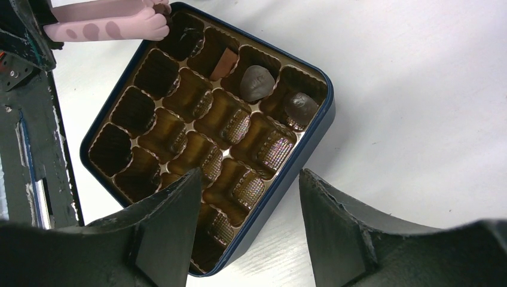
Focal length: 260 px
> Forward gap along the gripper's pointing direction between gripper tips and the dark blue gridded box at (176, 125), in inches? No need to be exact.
3 inches or so.
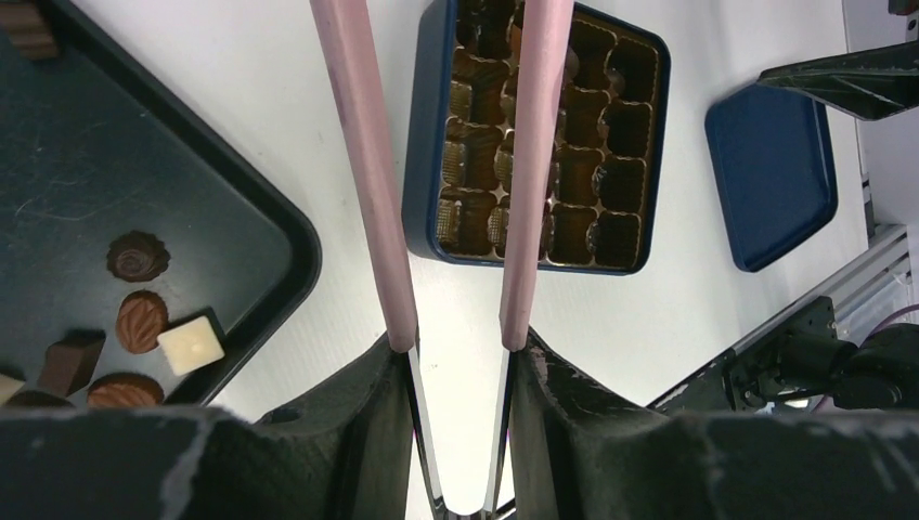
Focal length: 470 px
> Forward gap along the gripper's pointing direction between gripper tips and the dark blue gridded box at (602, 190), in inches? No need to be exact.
8 inches or so.
